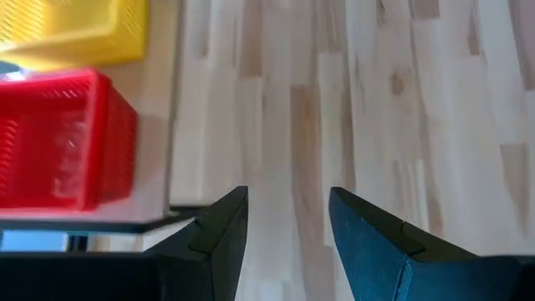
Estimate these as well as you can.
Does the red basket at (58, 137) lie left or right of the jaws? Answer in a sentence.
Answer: Horizontally, the red basket at (58, 137) is offset from the gripper to the left.
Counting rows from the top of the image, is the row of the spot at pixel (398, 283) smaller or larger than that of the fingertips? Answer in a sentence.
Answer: The row number is larger for the spot at pixel (398, 283).
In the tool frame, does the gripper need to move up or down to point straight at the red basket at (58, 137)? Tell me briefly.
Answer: It's down in the gripper's frame.
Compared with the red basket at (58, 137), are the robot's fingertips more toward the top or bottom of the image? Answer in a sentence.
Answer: The robot's fingertips are nearer the bottom of the image than the red basket at (58, 137).
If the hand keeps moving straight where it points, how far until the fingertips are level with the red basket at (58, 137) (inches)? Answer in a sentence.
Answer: In the gripper's forward direction, the gap from the tips to the red basket at (58, 137) measures 6.5 inches.
